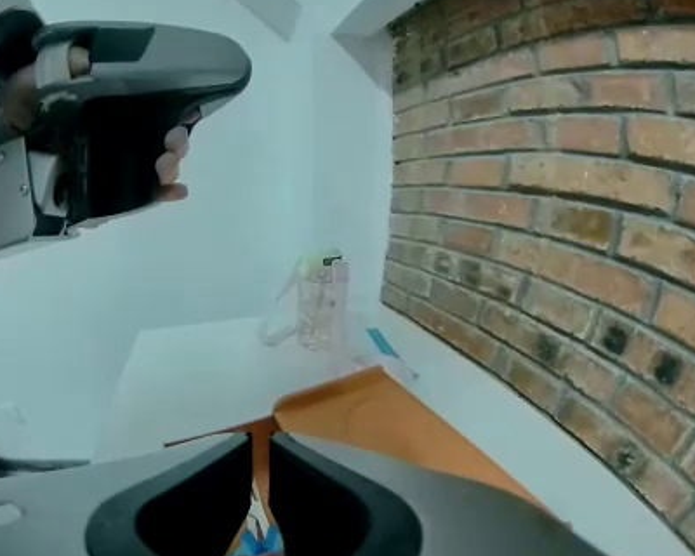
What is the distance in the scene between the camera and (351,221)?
2.142 feet

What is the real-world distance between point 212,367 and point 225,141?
492mm

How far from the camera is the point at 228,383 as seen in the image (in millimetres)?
347

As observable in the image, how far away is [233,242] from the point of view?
0.549 meters

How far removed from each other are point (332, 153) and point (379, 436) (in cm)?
57.0

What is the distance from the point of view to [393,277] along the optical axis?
2.262ft

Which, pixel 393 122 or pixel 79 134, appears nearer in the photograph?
pixel 79 134

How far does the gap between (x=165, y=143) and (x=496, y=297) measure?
49.4 centimetres

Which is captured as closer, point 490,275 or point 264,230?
point 490,275

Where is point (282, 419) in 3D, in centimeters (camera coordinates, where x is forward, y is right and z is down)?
(22.3, -5.7, 13.6)

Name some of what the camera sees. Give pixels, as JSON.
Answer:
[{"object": "scissors", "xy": [247, 553]}]

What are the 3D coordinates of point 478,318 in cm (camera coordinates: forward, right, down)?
(47.9, 24.1, 6.9)

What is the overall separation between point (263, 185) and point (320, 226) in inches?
6.49

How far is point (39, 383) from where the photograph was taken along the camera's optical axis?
0.380 meters

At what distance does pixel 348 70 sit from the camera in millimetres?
555

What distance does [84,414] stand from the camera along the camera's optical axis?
459mm

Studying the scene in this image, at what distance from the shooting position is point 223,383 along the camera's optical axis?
345mm

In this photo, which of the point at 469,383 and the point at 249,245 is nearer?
the point at 469,383
